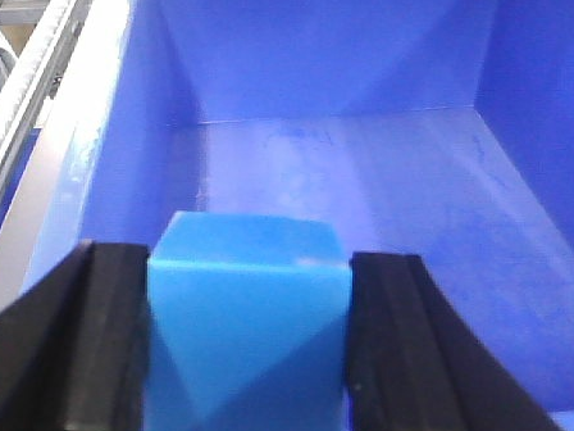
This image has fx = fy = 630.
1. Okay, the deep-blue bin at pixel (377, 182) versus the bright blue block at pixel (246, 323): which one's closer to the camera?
The bright blue block.
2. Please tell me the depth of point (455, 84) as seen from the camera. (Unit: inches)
24.8 in.
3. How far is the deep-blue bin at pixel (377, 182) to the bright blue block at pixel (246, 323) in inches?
18.4 in.
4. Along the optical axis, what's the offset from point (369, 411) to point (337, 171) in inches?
19.1 in.
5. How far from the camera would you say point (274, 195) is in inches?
21.6 in.
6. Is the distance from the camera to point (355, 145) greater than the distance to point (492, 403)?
Yep.
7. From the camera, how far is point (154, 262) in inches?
4.0 in.
